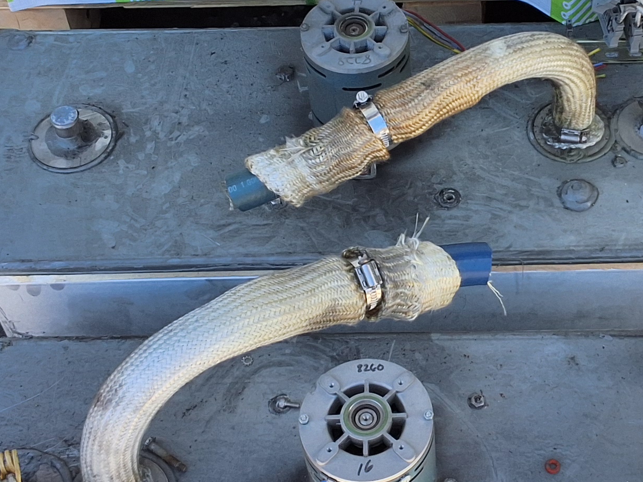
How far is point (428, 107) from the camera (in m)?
1.278
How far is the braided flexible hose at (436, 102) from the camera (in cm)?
130.8
